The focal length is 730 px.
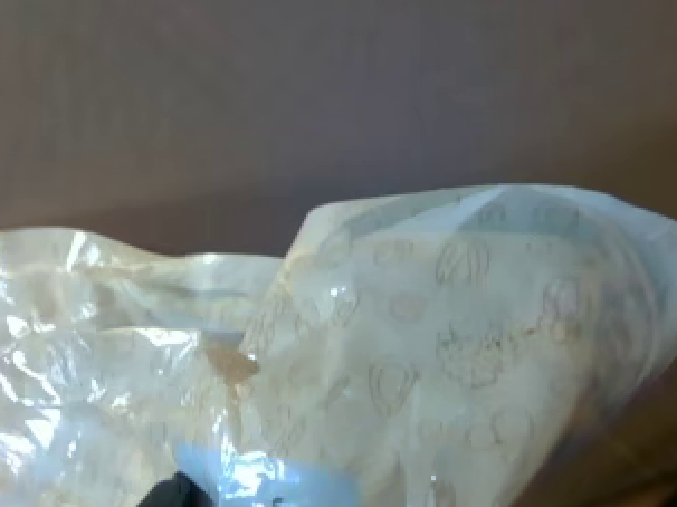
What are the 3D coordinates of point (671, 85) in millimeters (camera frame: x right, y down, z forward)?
(70, -35, 153)

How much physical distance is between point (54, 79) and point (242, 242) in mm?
60

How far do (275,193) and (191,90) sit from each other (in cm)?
3.3

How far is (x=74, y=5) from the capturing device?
0.483 ft

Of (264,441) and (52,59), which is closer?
(264,441)

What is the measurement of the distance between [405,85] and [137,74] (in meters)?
0.059

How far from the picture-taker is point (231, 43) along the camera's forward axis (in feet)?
0.497

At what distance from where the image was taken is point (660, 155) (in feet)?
0.542

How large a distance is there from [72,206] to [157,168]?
0.089 feet

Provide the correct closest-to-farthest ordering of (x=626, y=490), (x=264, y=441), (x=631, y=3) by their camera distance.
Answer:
(x=264, y=441)
(x=631, y=3)
(x=626, y=490)

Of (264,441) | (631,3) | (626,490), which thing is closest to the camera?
(264,441)

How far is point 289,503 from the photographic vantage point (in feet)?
0.251

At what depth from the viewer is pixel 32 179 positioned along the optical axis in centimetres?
17.8

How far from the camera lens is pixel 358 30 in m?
0.148

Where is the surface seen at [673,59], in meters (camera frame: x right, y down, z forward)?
(0.069, -0.040, 0.149)

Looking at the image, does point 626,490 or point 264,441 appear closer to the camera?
point 264,441

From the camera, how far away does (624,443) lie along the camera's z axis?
24.1 centimetres

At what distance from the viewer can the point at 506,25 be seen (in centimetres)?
14.6

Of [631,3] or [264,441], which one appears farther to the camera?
[631,3]

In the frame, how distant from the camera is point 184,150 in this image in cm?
17.0

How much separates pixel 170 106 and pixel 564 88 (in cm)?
8.6

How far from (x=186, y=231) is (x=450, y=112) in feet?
0.242

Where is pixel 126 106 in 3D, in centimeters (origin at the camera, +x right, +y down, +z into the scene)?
(-4.8, -3.3, 16.3)
